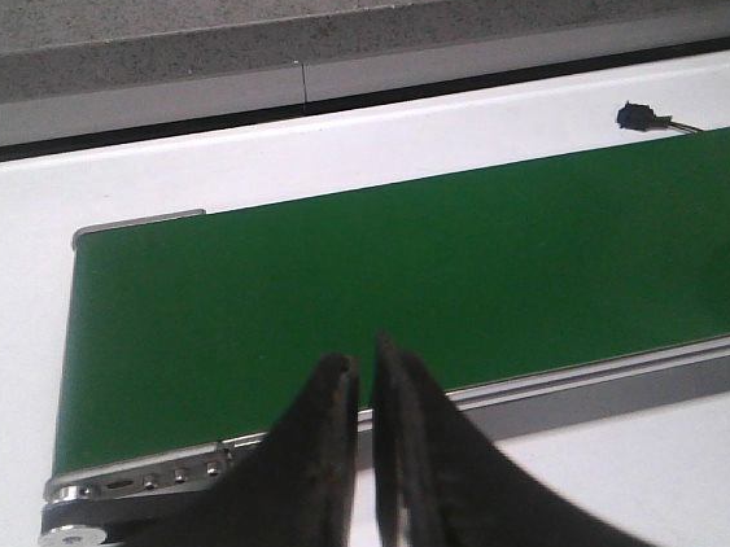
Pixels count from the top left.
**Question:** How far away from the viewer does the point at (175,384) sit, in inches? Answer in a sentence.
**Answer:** The estimated depth of the point at (175,384) from the camera is 12.7 in.

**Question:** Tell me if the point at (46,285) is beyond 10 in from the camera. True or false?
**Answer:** True

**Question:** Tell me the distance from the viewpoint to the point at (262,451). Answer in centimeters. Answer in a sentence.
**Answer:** The point at (262,451) appears at a camera distance of 8.0 cm.

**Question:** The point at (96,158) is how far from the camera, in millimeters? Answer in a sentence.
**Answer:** The point at (96,158) lies at roughly 527 mm from the camera.

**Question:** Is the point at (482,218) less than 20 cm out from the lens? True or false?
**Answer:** False

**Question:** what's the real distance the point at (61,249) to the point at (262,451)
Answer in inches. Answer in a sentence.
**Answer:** The direct distance between the point at (61,249) and the point at (262,451) works out to 17.4 in.

